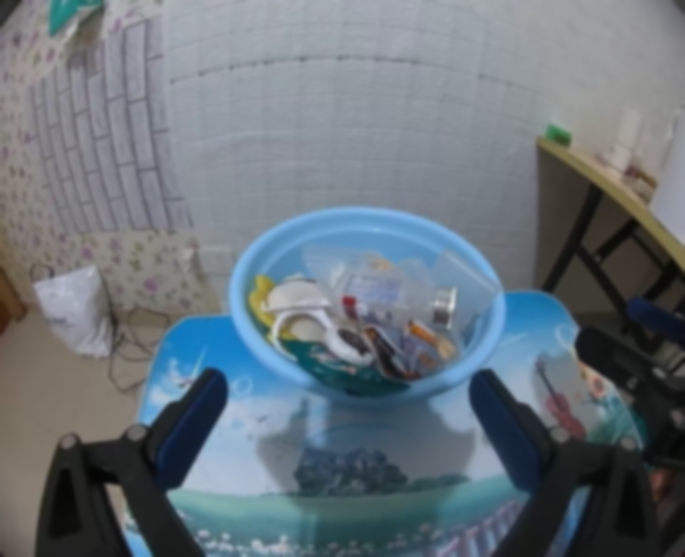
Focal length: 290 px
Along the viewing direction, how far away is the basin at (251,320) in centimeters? 21.2 centimeters
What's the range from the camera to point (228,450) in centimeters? 21.2 centimeters
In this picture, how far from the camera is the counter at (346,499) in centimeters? 18.3 centimeters
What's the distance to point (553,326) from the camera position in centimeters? 32.6 centimeters
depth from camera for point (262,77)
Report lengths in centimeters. 46.9 centimeters
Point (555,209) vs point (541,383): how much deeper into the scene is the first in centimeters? 39.3 centimeters
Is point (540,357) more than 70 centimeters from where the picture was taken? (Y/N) N
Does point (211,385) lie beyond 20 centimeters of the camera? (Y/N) N
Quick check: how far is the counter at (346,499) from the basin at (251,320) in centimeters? 16.5 centimeters
